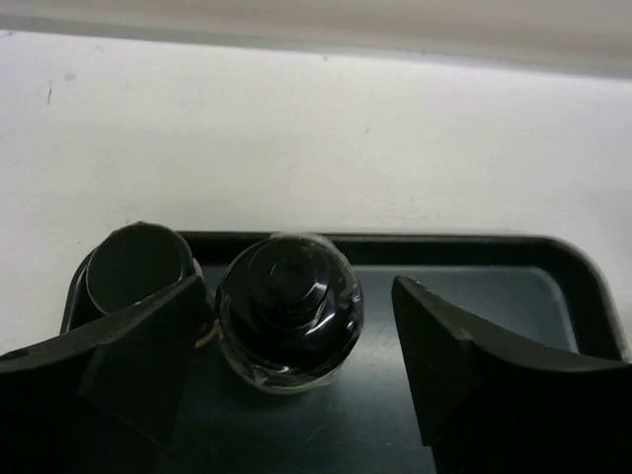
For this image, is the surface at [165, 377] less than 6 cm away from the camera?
no
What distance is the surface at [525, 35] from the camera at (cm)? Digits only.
35.9
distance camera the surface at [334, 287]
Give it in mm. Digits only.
143
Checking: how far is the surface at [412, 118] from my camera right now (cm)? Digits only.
32.5
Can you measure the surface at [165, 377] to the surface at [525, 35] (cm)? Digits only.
42.0
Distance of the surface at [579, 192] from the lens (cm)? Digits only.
31.0
